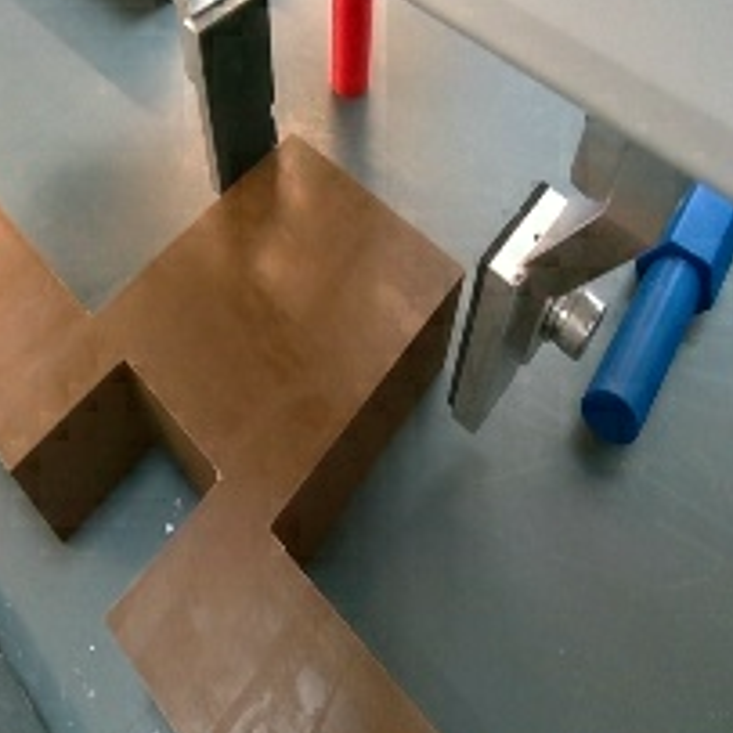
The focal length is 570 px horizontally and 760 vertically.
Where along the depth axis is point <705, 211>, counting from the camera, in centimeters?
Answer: 17.3 cm
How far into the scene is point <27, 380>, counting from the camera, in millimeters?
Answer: 122 mm
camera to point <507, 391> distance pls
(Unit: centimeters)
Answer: 16.4 cm
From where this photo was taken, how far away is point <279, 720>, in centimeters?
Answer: 9.5 cm
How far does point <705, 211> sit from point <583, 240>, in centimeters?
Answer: 9.0 cm
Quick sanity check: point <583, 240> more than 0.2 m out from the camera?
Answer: No
